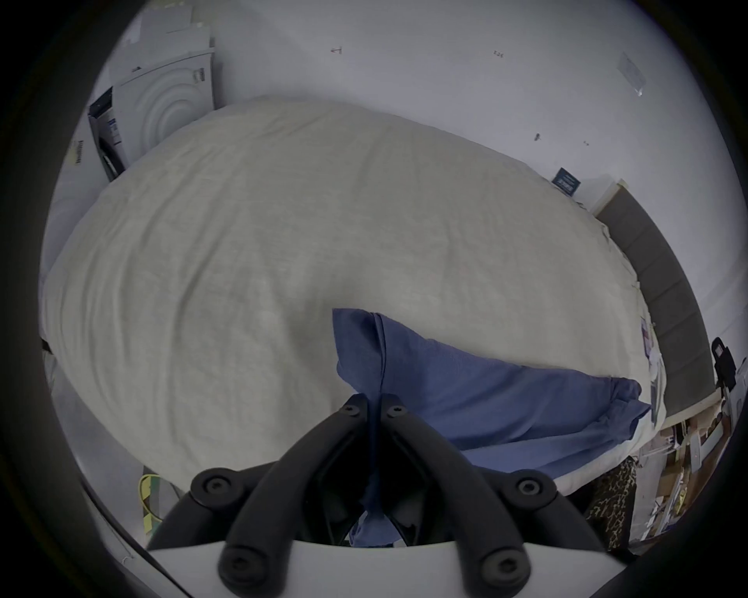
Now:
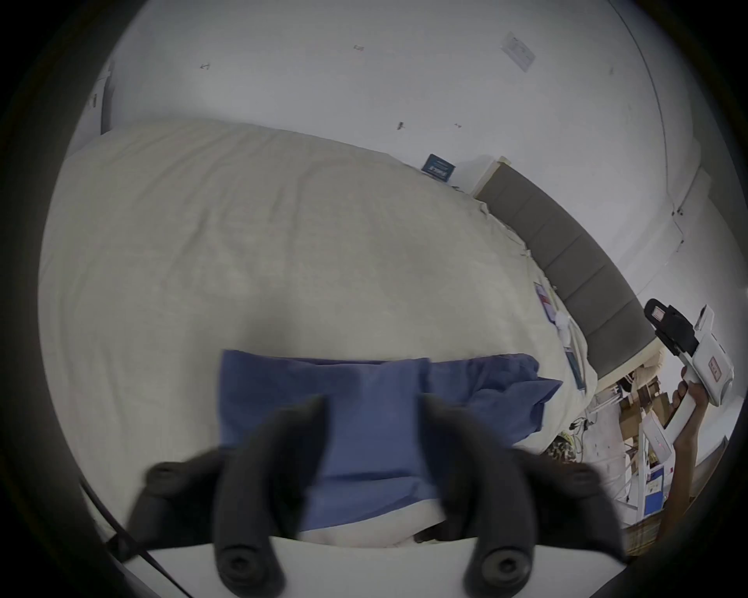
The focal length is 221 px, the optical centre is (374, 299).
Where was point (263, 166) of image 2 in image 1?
[457, 176]
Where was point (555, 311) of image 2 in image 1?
[651, 346]
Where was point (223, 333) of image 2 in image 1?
[501, 347]
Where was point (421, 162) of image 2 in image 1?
[552, 174]
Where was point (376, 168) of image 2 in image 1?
[528, 184]
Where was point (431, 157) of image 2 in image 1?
[561, 170]
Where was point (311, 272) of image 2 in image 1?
[535, 299]
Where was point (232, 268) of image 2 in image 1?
[491, 289]
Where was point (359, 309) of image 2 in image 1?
[562, 333]
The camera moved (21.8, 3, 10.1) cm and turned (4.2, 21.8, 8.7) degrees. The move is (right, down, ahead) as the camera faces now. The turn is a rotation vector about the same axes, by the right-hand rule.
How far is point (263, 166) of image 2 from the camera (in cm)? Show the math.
In image 1: (457, 176)
Lens distortion: too large to triangulate
Depth by eye ≈ 39.6 cm
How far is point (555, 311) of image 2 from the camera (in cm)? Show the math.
In image 1: (651, 346)
Lens distortion: too large to triangulate
Depth by eye ≈ 61.5 cm
